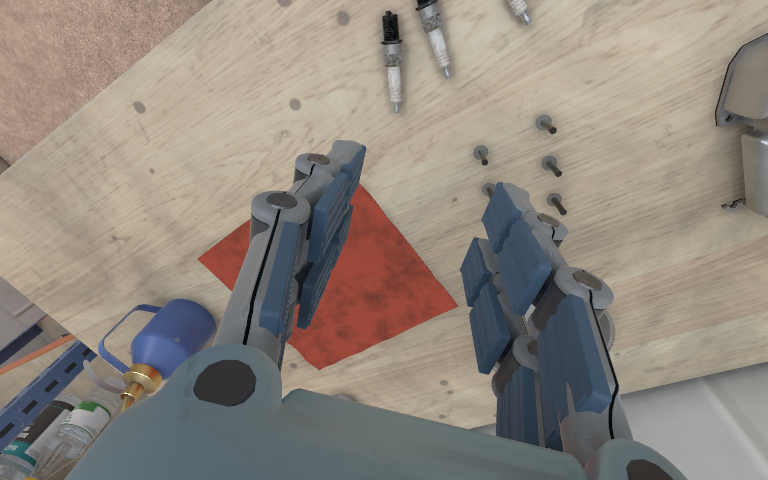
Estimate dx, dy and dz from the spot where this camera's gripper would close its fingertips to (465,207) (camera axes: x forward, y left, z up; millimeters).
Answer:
(248, -75, 32)

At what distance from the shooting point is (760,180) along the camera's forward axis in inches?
12.21

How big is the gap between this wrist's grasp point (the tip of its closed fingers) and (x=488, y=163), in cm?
25.1

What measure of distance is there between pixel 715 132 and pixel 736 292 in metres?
0.202

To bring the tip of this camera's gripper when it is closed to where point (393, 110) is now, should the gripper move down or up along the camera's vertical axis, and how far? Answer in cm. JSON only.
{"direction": "up", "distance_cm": 11.9}

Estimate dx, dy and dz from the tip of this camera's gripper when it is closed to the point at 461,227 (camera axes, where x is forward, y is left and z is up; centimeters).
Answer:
(26.1, -7.4, 1.1)

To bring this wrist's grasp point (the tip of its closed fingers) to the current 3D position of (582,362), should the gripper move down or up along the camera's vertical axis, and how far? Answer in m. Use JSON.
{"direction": "down", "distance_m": 0.027}

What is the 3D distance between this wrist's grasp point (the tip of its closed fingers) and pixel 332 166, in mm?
45

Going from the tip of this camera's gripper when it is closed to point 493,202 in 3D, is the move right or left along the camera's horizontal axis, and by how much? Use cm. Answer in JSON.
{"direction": "right", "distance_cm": 3.3}

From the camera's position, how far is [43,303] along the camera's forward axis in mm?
540

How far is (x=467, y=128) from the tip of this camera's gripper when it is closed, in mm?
241

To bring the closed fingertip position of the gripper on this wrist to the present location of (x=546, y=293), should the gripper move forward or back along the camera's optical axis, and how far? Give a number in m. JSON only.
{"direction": "back", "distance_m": 0.046}

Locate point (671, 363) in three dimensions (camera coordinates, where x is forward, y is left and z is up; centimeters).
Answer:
(47.9, -37.5, -16.1)

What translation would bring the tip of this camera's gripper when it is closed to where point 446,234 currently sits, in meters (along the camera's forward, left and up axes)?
(0.267, -0.058, 0.004)

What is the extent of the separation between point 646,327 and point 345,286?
0.377 m

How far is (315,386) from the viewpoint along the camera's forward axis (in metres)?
0.575

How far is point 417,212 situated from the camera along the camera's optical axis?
405mm

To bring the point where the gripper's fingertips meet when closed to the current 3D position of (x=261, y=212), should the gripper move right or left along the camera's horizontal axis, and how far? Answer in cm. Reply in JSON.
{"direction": "left", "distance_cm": 4.3}

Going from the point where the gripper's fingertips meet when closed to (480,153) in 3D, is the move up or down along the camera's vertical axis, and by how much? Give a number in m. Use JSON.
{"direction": "up", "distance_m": 0.080}

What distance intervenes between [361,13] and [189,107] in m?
0.195
